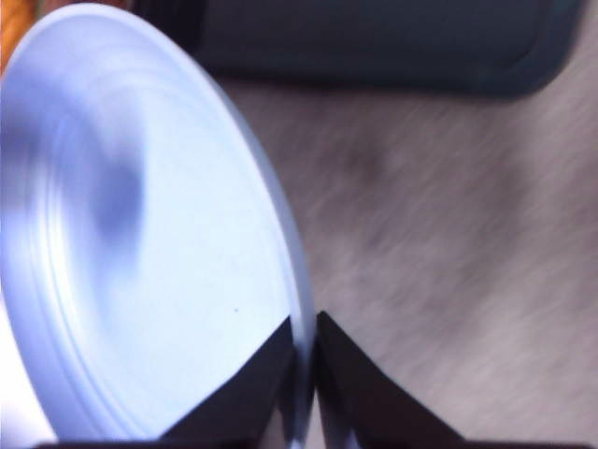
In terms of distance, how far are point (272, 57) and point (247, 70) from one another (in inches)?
0.69

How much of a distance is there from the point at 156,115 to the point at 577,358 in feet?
0.598

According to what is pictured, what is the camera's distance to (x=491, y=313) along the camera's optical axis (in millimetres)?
181

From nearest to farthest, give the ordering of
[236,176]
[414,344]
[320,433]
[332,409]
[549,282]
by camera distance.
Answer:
[332,409], [236,176], [549,282], [414,344], [320,433]

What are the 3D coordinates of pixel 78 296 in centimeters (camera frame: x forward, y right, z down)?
(20.6, -11.0, 3.6)

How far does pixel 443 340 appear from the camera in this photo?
7.50 inches

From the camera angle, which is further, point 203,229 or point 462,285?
point 462,285

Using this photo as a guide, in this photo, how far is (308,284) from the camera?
3.89 inches

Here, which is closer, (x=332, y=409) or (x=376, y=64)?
(x=332, y=409)

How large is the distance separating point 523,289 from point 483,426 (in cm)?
6.1

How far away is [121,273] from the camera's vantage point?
187 mm

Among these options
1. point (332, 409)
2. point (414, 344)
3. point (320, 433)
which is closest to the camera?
point (332, 409)

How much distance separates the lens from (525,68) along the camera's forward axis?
173mm

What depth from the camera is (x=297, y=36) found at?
22.9 centimetres

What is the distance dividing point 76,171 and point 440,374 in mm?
188

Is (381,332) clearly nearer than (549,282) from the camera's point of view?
No

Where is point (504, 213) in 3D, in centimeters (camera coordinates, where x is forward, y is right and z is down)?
(18.0, 8.3, -0.4)

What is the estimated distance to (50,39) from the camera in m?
0.144

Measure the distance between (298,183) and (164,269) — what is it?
0.091 meters

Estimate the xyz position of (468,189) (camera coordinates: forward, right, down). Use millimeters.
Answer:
(187, 71, -15)

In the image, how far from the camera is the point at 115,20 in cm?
12.5

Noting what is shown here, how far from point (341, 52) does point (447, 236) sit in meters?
0.106

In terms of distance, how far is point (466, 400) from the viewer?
185 millimetres
